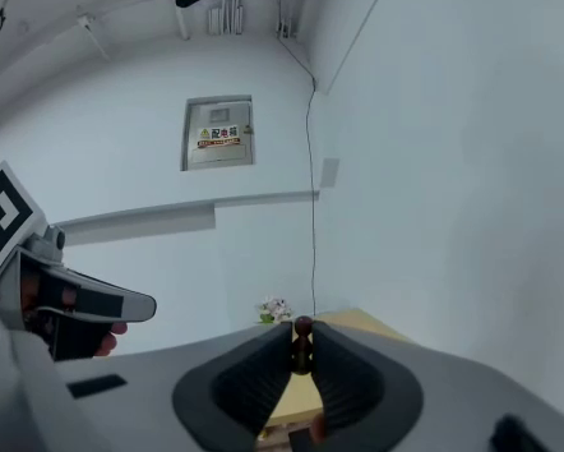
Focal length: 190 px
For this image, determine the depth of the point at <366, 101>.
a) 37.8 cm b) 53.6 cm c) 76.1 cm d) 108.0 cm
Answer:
c
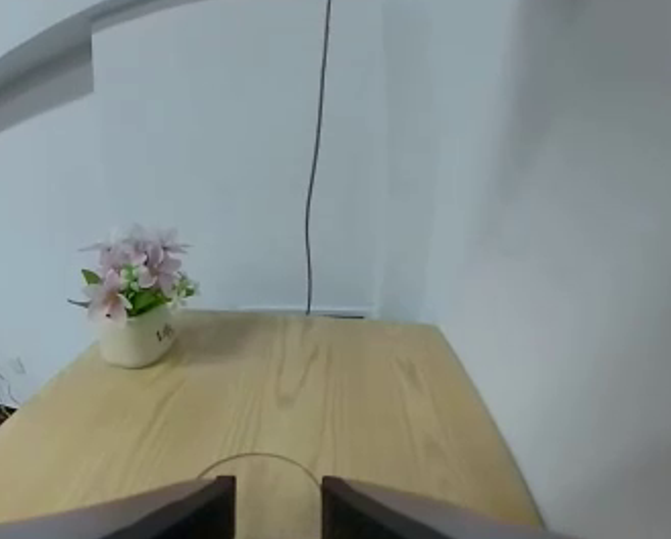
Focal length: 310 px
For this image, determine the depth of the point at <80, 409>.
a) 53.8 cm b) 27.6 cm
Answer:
b
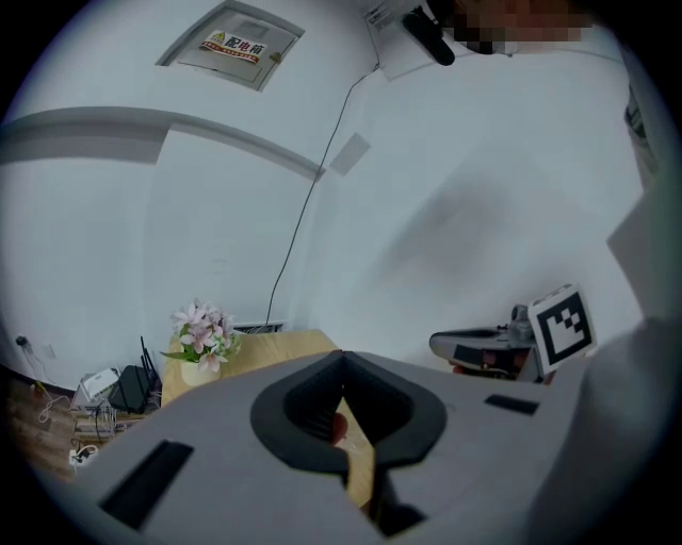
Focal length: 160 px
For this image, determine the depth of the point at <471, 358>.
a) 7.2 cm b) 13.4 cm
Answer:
b
